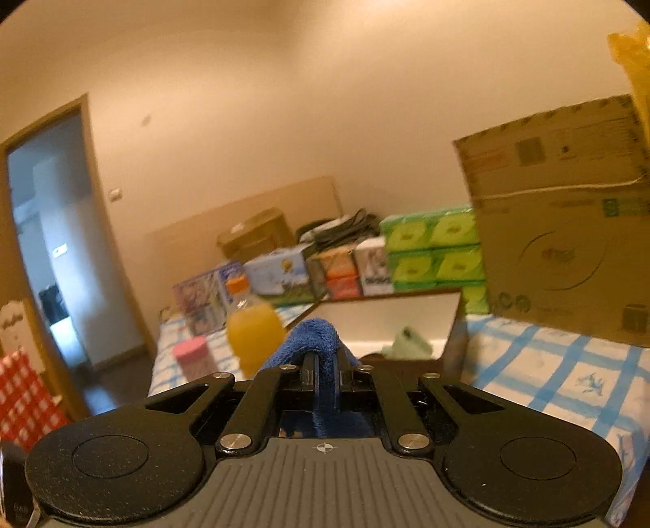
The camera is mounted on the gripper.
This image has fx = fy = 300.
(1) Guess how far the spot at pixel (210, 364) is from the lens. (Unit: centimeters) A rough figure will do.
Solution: 62 cm or so.
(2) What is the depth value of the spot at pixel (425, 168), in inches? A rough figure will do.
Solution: Looks like 52 in.
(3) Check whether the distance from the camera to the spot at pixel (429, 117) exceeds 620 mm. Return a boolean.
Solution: True
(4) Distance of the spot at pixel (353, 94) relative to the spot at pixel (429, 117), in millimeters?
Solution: I get 589 mm.
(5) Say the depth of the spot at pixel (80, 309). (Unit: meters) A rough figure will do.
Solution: About 2.36 m from the camera.
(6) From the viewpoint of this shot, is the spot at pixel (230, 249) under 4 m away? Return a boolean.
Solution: True
